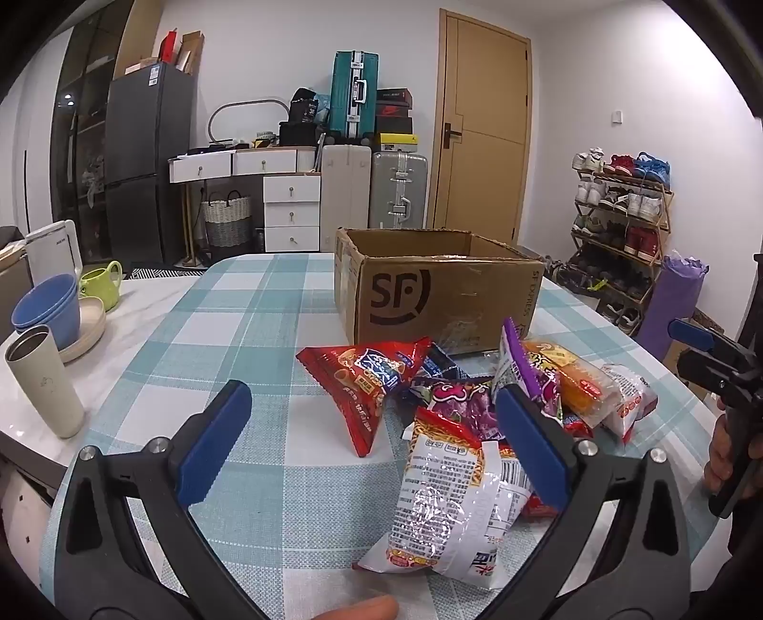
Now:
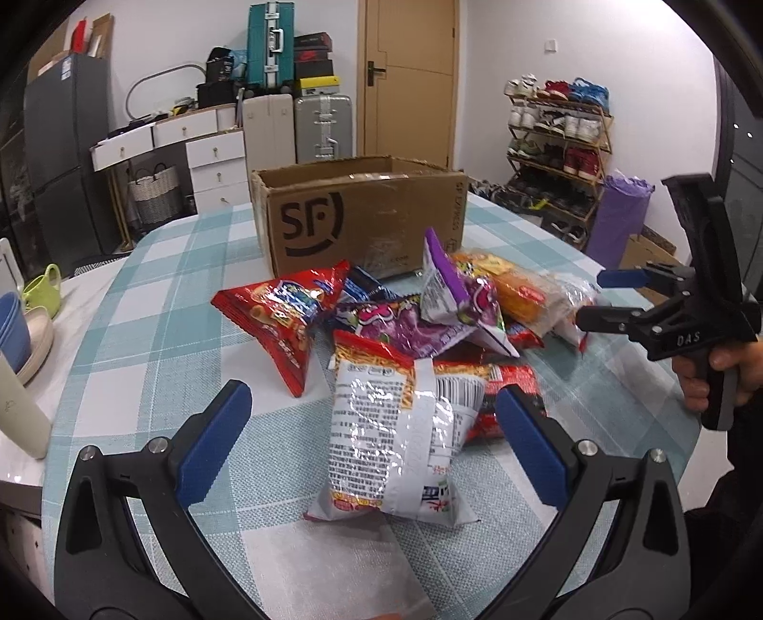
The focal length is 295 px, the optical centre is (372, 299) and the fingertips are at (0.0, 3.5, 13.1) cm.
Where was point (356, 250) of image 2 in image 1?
[435, 326]
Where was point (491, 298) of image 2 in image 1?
[555, 390]
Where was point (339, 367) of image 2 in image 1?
[417, 440]
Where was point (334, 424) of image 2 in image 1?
[405, 490]
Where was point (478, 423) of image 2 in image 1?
[527, 502]
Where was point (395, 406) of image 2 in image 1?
[465, 482]
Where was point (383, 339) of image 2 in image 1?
[455, 418]
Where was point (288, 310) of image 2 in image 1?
[372, 378]
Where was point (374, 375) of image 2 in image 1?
[449, 452]
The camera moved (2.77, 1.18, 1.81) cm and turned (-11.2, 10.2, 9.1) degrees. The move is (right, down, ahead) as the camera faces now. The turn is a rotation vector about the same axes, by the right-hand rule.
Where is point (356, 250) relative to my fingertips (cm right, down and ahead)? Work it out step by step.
Same point in image 1: (435, 326)
Lens distortion: small
With the camera's turn undone = (435, 326) rotated by (11.2, -10.2, -9.1) degrees = (381, 262)
Shift in x = 381 - 356 = 25 px
Pixels from centre = 381 - 372 = 9 px
Depth = (focal length × move right - pixels from centre × move ahead) / shift = (295 × 2.77 - 9 × 1.81) / 25 = (817.15 - 16.29) / 25 = 800.86 / 25 = 32.0 cm
Right of the camera = (x - centre x) × depth / focal length = (356 - 372) × 32.0 / 295 = -1.7 cm
Down from the camera = (y - centre y) × depth / focal length = (250 - 299) × 32.0 / 295 = -5.3 cm
Offset = (right, down, depth) - fingertips = (-1.7, -5.3, 32.0) - (0.0, 3.5, 13.1) = (-1.7, -8.8, 18.9) cm
Between the fingers? no
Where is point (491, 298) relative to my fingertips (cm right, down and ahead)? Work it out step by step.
Same point in image 1: (555, 390)
Lens distortion: too large to triangulate
Depth by eye ≈ 21.1 cm
Right of the camera ≈ 9.0 cm
Down from the camera ≈ 0.0 cm
Offset = (right, down, depth) - fingertips = (9.0, 0.0, 21.1) - (0.0, 3.5, 13.1) = (9.0, -3.5, 8.0) cm
Between the fingers? no
